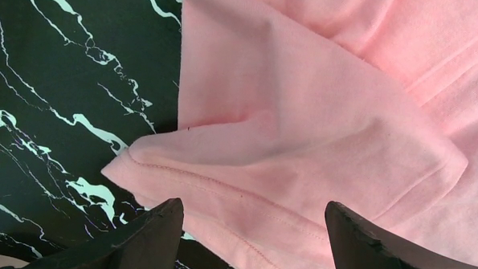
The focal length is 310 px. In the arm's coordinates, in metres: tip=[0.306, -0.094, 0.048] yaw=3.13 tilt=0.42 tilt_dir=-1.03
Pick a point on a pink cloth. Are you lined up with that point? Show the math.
Pink cloth: pixel (357, 90)
Where the gripper would land: (265, 181)
Offset right in the picture ≈ 0.038 m
Offset up in the picture ≈ 0.058 m
Picture right, in the arm's axes = (cos(yaw), sin(yaw)) = (cos(3.13), sin(3.13)) = (-1.000, 0.012)
Picture up, in the arm's axes = (-sin(yaw), cos(yaw)) = (-0.012, -1.000)
Move = offset right × picture right + offset up × picture up = 0.038 × (-1.000, 0.012) + 0.058 × (-0.012, -1.000) = (-0.039, -0.058) m
New position = tip + move = (0.306, -0.094) + (-0.039, -0.058) = (0.267, -0.152) m
Length of the move = √((-0.039)² + (-0.058)²) = 0.070 m
Lined up (within 0.02 m)? 0.070 ≥ 0.02, so no
